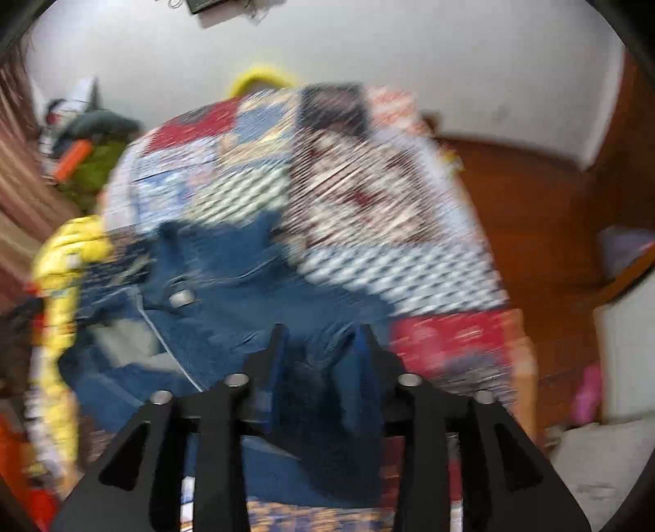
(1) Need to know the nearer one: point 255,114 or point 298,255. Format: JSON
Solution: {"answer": "point 298,255"}
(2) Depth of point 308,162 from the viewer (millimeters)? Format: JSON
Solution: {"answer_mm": 375}
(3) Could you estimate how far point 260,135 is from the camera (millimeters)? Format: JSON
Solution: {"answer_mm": 406}
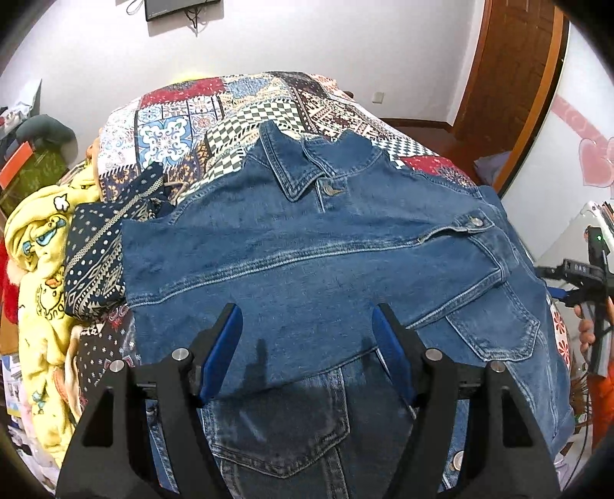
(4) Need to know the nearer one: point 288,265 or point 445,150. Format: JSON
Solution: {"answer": "point 288,265"}
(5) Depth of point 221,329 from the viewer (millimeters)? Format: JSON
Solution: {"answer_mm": 91}
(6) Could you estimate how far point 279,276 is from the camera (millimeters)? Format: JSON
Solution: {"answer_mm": 212}
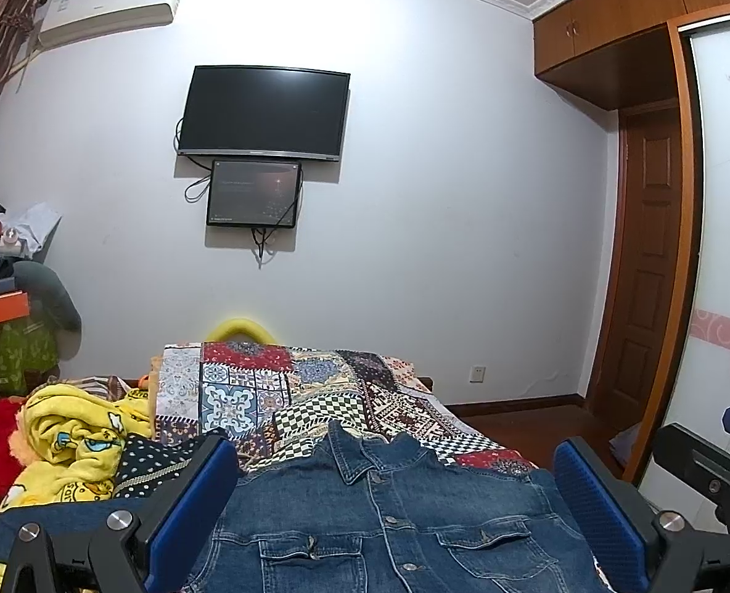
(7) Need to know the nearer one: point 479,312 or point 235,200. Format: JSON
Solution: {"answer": "point 235,200"}
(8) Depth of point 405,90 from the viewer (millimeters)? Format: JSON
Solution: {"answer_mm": 1685}
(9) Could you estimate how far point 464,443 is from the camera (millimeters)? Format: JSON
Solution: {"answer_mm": 756}
